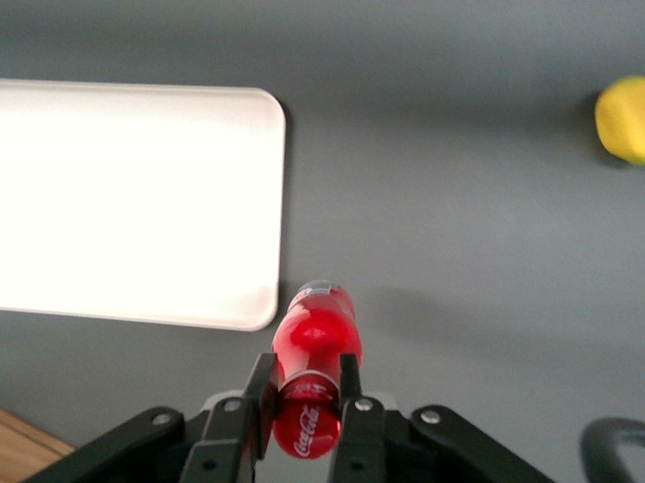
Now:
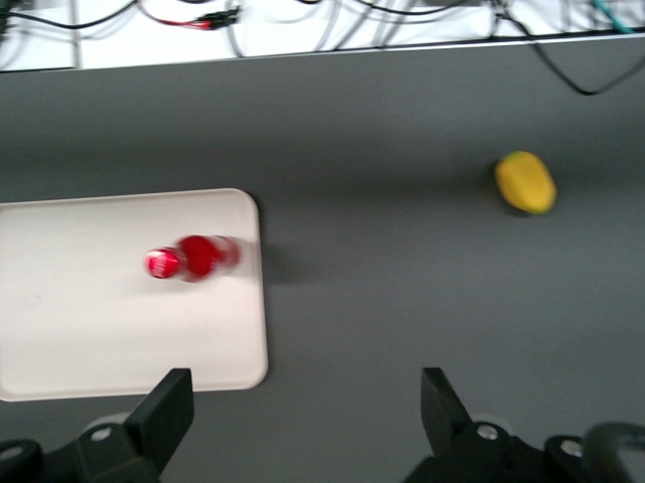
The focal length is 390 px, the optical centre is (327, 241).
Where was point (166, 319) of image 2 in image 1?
[169, 237]
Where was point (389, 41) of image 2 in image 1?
out of view
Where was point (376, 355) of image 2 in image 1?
[406, 312]
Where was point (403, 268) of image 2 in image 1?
[455, 212]
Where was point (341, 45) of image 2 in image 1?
out of view
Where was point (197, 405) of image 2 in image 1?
[194, 338]
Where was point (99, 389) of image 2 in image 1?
[90, 306]
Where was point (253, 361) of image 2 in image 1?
[262, 299]
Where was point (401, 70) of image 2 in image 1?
out of view
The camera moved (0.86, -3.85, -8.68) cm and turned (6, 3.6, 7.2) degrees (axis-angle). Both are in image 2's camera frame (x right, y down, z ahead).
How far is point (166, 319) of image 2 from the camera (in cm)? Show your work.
Same point in image 1: (169, 237)
Lens distortion: small
Corrected for the turn = (169, 237) rotated by (-6, -3.6, -7.2) degrees = (142, 301)
Shift in x = 142 - 166 = -24 px
Pixels from centre = 142 - 327 = -185 px
Depth = (focal length * move right - pixels from centre * move ahead) / shift = (390 * 0.86 - (-185) * (-8.68)) / (-24) = (335.4 - 1605.8) / (-24) = -1270.4 / (-24) = 52.9 cm
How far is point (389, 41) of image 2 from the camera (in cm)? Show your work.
Same point in image 1: out of view, so can't triangulate
Depth by eye: about 52.6 cm
